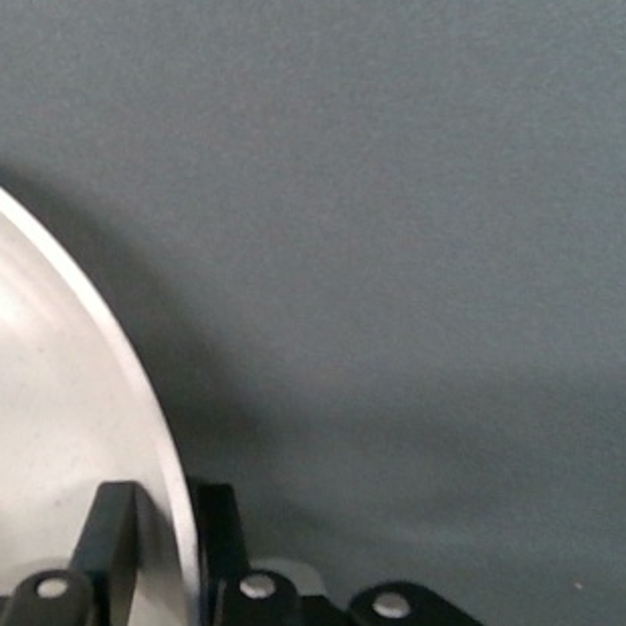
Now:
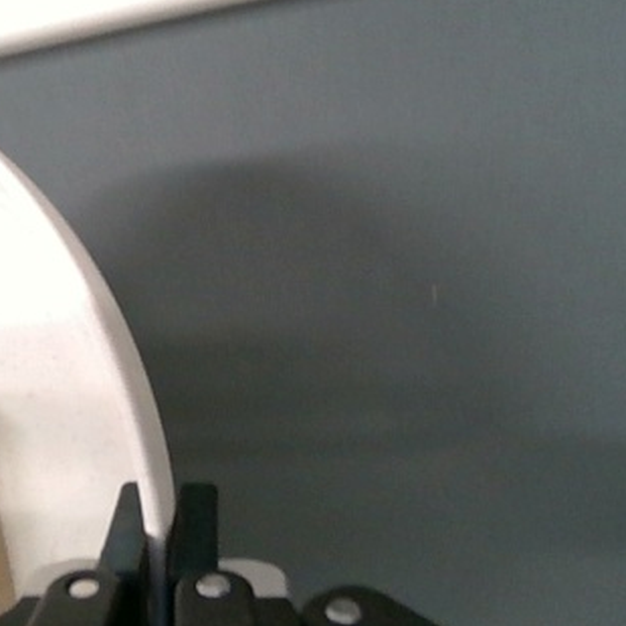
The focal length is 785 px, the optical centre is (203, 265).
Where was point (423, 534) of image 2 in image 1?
[183, 352]
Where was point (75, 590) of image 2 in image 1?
on the gripper
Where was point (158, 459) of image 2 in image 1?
moved
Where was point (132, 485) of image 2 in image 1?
on the gripper
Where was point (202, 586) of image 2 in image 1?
on the gripper
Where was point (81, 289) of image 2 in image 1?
moved
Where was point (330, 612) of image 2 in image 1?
on the gripper
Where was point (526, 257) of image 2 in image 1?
out of view
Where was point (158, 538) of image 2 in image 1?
on the gripper
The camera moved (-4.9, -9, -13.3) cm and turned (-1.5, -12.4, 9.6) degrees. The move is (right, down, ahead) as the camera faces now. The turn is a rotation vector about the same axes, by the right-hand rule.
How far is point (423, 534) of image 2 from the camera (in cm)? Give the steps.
Same point in image 1: (183, 352)
Lens distortion: small
Corrected for the turn = (183, 352) rotated by (1.5, 12.4, -9.6) degrees = (367, 321)
Parallax in y = 321 - 534 = -213 px
Pixels from centre = 321 - 265 = 56 px
Depth = (focal length * move down - pixels from centre * move ahead) / parallax = (785 * (-9) - 56 * (-13.3)) / (-213) = (-7065 - (-744.8)) / (-213) = -6320.2 / (-213) = 29.7 cm
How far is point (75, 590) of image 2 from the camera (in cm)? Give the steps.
Same point in image 1: it moves with the camera, so can't triangulate
Estimated depth ~ 11.7 cm
